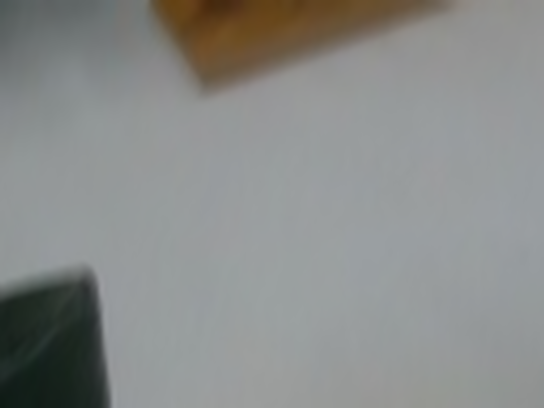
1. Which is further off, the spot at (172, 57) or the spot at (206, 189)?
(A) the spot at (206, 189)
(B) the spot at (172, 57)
B
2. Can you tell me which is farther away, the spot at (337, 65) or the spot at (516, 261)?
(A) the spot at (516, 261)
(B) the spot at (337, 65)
B
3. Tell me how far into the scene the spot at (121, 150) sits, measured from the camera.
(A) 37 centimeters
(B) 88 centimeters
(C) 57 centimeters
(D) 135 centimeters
A
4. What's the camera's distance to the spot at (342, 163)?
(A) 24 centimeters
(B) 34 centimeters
B
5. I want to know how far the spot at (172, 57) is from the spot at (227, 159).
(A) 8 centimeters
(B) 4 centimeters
A
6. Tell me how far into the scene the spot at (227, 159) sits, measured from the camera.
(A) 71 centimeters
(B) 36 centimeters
B
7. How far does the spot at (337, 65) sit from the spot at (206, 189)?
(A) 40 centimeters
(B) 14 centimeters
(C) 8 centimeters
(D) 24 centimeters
C
